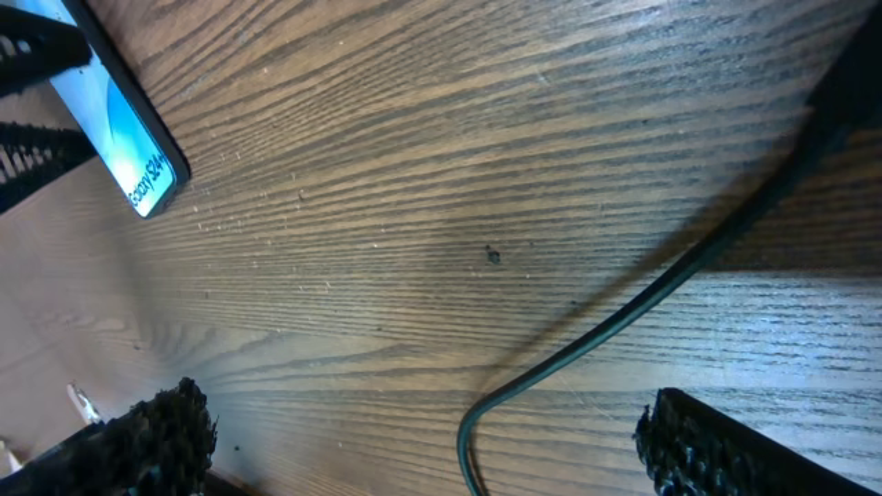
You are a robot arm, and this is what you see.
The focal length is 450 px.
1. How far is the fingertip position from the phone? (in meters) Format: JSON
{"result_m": 0.244}
